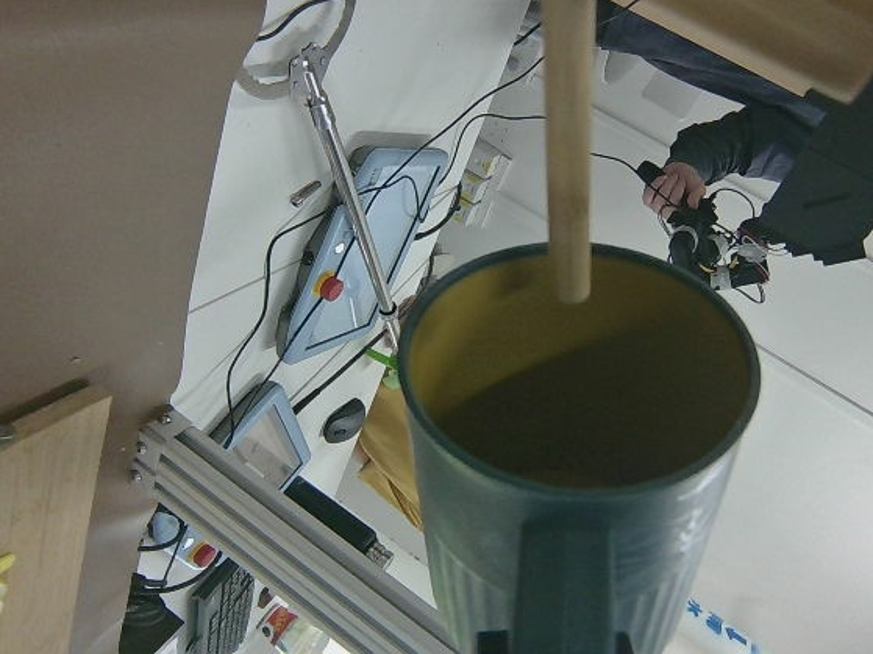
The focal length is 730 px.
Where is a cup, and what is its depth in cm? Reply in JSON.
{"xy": [550, 436], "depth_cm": 20.8}
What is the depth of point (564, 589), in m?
0.11
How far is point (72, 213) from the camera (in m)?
0.37
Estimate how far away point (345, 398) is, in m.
1.28
